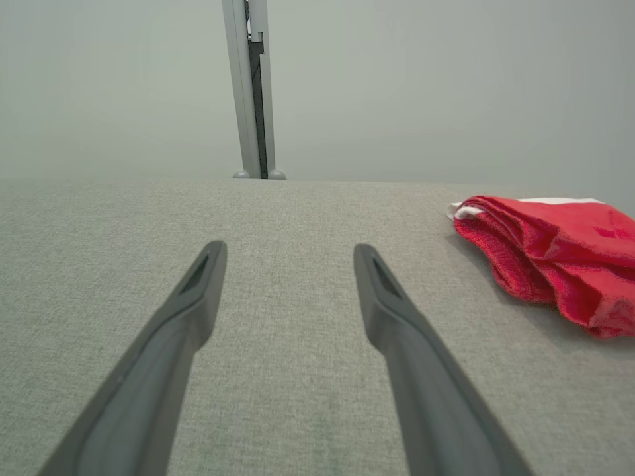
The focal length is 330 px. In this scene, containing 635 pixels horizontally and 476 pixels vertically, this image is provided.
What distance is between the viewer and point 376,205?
0.333 meters

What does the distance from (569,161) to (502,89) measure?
8.28 inches

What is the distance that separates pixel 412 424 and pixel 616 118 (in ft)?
2.591

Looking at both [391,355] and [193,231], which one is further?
[193,231]

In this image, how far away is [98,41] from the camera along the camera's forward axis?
1.782 ft

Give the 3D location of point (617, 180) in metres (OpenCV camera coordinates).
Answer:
(0.597, -0.114, 0.663)

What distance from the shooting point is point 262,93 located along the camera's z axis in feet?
1.965

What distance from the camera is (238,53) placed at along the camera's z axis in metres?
0.559

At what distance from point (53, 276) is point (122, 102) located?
51.4 cm

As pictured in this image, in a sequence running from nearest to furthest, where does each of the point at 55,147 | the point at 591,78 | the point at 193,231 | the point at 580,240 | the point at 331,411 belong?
the point at 331,411, the point at 580,240, the point at 193,231, the point at 591,78, the point at 55,147

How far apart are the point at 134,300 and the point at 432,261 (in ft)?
0.715

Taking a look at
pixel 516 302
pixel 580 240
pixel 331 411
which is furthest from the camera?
pixel 516 302

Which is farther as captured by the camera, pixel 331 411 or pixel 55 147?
pixel 55 147

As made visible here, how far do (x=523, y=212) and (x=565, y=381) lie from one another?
100 millimetres

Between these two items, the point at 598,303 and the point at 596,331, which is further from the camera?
the point at 596,331

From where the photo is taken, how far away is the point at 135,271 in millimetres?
234

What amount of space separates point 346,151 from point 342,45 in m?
0.189

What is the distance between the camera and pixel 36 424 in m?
0.145

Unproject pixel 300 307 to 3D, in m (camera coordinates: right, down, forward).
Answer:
(-0.011, 0.045, 0.211)

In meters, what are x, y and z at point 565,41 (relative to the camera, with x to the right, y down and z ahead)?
(0.407, -0.323, 0.536)

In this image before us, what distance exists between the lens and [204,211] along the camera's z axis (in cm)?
31.4

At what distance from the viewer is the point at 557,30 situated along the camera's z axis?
52.7 cm

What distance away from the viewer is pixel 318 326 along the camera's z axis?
0.652 ft
